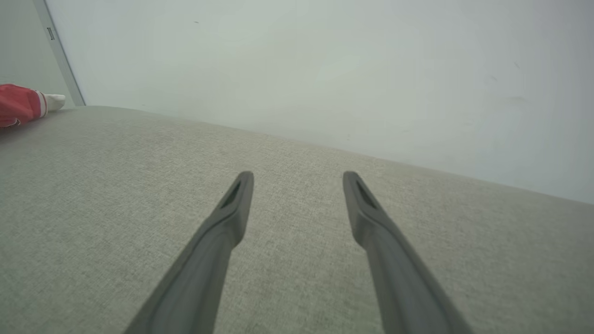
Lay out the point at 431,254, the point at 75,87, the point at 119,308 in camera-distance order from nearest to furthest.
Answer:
1. the point at 119,308
2. the point at 431,254
3. the point at 75,87

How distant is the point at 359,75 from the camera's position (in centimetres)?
43.8

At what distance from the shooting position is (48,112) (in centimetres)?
42.3

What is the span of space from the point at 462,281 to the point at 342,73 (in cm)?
40.0

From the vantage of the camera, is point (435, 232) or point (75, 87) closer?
point (435, 232)

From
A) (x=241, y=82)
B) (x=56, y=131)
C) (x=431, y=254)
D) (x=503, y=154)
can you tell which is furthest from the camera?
(x=241, y=82)

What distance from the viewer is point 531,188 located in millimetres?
412

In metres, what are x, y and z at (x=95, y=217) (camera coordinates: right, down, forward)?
(-0.166, 0.044, 0.180)

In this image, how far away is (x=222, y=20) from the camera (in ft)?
1.596

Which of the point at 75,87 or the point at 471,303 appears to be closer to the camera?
the point at 471,303

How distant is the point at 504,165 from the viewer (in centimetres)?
41.4

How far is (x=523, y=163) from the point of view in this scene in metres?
0.401

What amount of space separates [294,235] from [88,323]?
5.13 inches

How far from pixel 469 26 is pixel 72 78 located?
117.2 cm

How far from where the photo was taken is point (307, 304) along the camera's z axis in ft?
0.422

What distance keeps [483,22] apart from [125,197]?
53.2 centimetres

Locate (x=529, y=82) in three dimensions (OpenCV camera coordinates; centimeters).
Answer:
(38.0, -13.2, 34.7)

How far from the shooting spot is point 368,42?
40.8 cm

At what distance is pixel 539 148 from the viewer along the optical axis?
382 mm

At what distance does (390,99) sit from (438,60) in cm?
9.9

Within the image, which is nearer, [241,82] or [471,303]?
[471,303]

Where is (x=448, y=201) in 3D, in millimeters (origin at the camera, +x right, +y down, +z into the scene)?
(150, 36, 218)

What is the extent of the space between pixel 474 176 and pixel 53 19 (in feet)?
4.223
